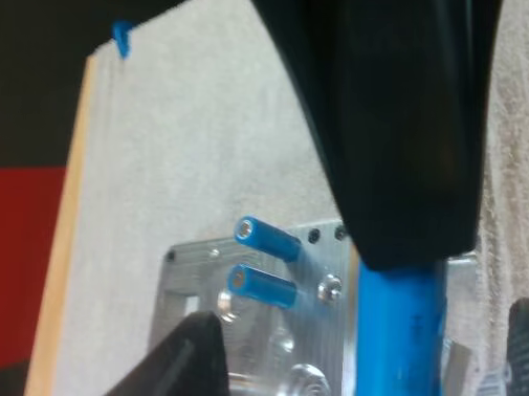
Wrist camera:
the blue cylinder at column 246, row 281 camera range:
0.38 m.
